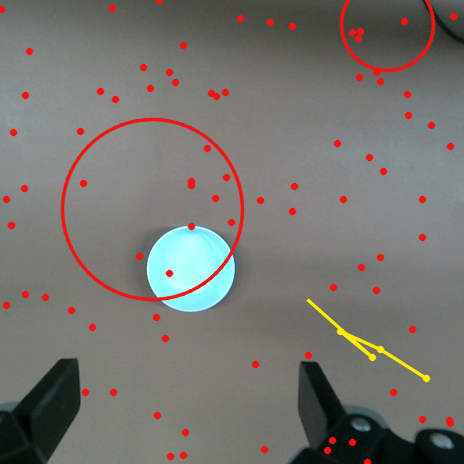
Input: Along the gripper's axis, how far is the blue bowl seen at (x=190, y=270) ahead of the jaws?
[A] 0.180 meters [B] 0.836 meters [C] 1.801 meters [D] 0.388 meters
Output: D
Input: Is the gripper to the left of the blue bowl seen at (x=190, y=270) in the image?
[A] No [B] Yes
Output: A
